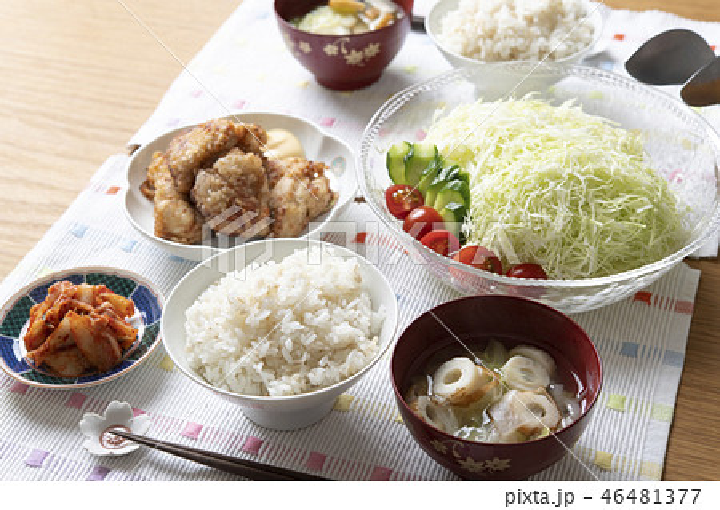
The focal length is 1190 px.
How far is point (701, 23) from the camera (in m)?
0.88
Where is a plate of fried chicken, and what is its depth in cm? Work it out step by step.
Position in the image: (237, 183)
Opposite edges: (125, 199), (351, 167)
Size in the image = √((351 − 125)² + (199 − 167)²) = 228 px
Real size ≈ 13.1 cm
Distance = focal length × real size / size in the image = 1190 × 13.1 / 228 = 68.4 cm
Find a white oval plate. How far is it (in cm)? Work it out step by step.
Position in the image: (268, 122)
Opposite edges: (125, 207), (352, 154)
Size in the image = √((352 − 125)² + (207 − 154)²) = 233 px
Real size ≈ 14.5 cm
Distance = focal length × real size / size in the image = 1190 × 14.5 / 233 = 74.1 cm
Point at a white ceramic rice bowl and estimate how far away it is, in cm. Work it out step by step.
Position in the image: (272, 405)
Opposite edges: (165, 309), (384, 352)
Size in the image = √((384 − 165)² + (352 − 309)²) = 223 px
Real size ≈ 11.2 cm
Distance = focal length × real size / size in the image = 1190 × 11.2 / 223 = 59.8 cm
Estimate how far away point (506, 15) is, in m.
0.79
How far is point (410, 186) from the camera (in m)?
0.69
